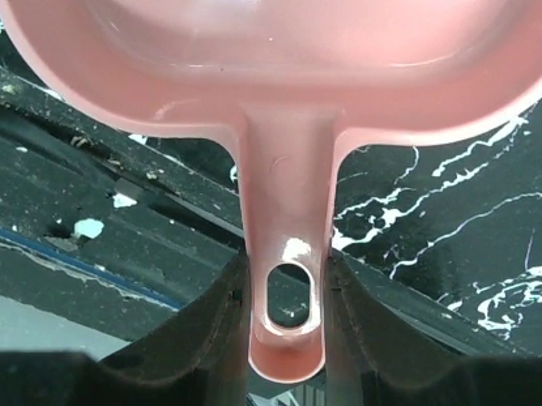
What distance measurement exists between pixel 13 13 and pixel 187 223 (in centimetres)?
14.5

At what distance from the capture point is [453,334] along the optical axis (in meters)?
0.301

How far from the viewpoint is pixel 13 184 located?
239 millimetres

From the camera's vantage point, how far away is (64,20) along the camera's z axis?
0.134 meters

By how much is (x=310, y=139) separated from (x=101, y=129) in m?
0.116

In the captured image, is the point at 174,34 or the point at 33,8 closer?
the point at 33,8

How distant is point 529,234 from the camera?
9.17 inches

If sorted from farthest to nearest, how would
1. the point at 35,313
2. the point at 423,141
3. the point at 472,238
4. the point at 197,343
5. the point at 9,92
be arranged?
the point at 35,313 → the point at 472,238 → the point at 9,92 → the point at 423,141 → the point at 197,343

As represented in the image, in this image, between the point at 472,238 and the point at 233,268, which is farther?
the point at 472,238

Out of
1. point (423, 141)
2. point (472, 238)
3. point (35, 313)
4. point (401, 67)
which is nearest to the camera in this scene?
point (423, 141)

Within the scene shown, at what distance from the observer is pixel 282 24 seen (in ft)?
0.470

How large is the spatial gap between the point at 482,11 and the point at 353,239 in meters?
0.130

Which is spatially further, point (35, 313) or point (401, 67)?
point (35, 313)

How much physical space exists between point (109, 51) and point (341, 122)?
0.223 feet

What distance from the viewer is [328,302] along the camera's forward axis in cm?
12.7

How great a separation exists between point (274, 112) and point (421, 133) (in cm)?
3.7

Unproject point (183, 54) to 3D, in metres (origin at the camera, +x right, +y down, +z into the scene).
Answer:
(-0.025, -0.043, 0.148)

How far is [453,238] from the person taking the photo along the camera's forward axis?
0.781 ft

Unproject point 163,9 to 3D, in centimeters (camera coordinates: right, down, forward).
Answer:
(-3.0, -5.4, 14.3)

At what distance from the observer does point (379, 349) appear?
0.267ft

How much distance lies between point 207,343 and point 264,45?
9.2 centimetres

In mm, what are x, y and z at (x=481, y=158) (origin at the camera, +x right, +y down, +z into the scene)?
(85, -18, 202)

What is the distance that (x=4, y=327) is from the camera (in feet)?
1.070
